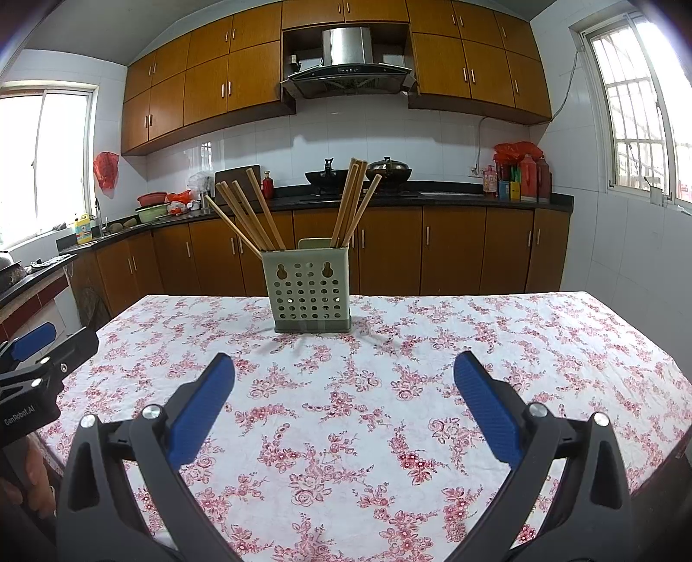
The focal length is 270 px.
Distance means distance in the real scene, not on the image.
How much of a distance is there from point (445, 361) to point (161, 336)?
0.491m

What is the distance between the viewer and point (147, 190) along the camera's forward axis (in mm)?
2017

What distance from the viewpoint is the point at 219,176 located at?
1.907 metres

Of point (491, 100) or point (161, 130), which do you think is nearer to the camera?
point (491, 100)

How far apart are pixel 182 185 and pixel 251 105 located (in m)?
1.074

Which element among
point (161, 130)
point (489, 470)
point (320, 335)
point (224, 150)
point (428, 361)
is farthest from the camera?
point (224, 150)

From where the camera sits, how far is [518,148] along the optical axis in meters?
1.545

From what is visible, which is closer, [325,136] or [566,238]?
[566,238]

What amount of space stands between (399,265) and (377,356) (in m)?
1.247

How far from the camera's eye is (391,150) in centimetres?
182.1

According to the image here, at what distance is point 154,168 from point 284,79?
158.6 cm

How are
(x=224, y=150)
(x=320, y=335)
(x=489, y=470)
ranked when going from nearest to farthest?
(x=489, y=470), (x=320, y=335), (x=224, y=150)

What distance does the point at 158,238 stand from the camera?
1.581 metres

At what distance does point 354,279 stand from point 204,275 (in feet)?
3.390

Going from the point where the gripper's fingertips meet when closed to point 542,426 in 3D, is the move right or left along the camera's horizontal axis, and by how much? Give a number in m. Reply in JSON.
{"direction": "right", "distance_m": 0.060}

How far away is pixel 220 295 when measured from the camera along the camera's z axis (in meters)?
1.716

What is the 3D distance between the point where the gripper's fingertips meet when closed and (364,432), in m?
0.162

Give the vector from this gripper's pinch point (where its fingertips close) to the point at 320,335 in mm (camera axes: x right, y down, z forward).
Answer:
(-40, 50, 294)

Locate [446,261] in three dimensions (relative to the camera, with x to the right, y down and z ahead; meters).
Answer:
(0.614, -0.127, 1.531)

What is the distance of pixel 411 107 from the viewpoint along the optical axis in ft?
5.504

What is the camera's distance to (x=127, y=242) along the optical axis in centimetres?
132.5

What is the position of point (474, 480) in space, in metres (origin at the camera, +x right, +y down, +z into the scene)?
(0.116, 0.177, 0.168)

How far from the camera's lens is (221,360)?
0.104m

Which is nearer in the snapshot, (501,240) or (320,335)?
(320,335)

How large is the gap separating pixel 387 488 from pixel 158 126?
246.0 centimetres

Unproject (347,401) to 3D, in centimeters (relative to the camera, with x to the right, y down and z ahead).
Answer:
(0.3, 13.6, 28.3)

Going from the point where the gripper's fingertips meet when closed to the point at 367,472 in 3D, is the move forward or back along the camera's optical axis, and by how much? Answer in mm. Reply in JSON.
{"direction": "forward", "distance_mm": 65}
